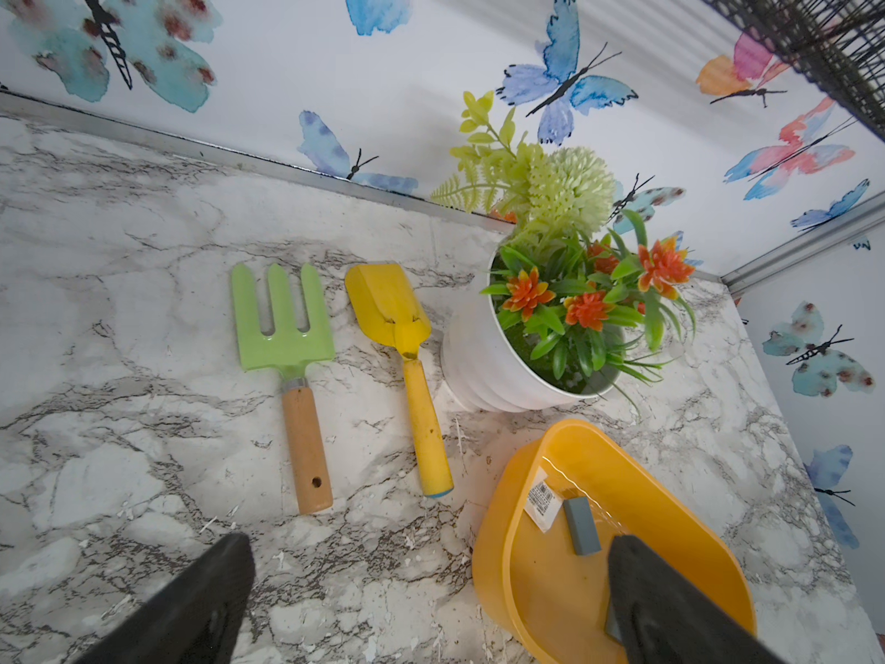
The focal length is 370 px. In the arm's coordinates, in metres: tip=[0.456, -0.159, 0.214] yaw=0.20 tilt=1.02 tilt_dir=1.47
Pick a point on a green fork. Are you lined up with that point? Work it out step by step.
Green fork: pixel (288, 345)
Spot straight below the gripper: (302, 547)
Error right in the picture ≈ -0.032 m
Error up in the picture ≈ 0.133 m
Picture right, in the arm's axes = (cos(yaw), sin(yaw)) = (cos(0.20), sin(0.20)) = (0.980, 0.199)
Picture up, in the arm's axes = (-sin(yaw), cos(yaw)) = (-0.199, 0.980)
Move = error right × picture right + error up × picture up = -0.032 × (0.980, 0.199) + 0.133 × (-0.199, 0.980) = (-0.058, 0.124) m
New position = tip + move = (0.456, -0.159) + (-0.058, 0.124) = (0.398, -0.035) m
Length of the move = √((-0.058)² + 0.124²) = 0.137 m
Lined up (within 0.02 m)? 0.137 ≥ 0.02, so no
